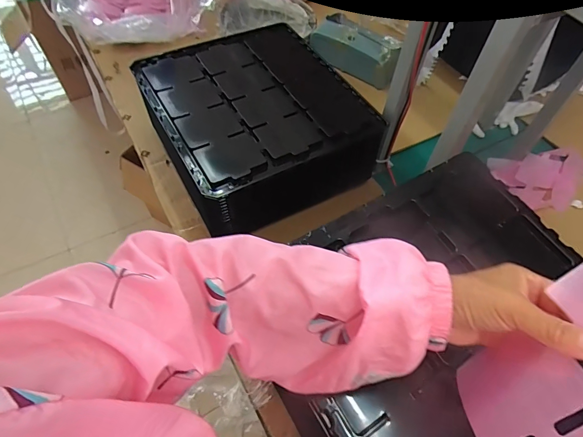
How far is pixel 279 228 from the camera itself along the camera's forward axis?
70.5 centimetres

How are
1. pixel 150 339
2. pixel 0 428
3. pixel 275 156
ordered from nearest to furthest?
pixel 0 428 < pixel 150 339 < pixel 275 156

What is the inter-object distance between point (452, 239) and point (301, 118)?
36.4 centimetres

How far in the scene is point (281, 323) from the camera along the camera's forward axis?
0.285 meters

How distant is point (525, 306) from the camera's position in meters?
0.244

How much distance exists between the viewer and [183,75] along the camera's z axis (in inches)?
29.10

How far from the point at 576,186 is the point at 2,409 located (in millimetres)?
1016

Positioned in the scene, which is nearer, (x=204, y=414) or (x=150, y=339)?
(x=150, y=339)

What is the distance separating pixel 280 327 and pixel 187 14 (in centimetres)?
107.6

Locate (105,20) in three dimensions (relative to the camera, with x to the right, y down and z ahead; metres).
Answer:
(-0.492, -0.526, 1.034)

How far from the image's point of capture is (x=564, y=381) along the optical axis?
0.240m

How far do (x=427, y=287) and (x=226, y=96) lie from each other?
0.555 m

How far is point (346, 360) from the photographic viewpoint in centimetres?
27.7

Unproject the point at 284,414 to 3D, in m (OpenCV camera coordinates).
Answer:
(-0.010, 0.283, 0.543)

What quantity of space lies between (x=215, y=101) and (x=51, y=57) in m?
1.966

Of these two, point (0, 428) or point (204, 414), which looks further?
point (204, 414)

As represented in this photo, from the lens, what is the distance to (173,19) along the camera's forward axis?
1.060m

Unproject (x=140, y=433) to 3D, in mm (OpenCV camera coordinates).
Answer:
(-79, 113, 203)

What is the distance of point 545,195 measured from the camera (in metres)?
0.741

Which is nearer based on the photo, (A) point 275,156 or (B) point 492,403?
(B) point 492,403

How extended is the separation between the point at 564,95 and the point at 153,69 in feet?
2.657

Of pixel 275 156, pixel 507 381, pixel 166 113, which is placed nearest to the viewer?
pixel 507 381

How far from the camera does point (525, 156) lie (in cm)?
82.9
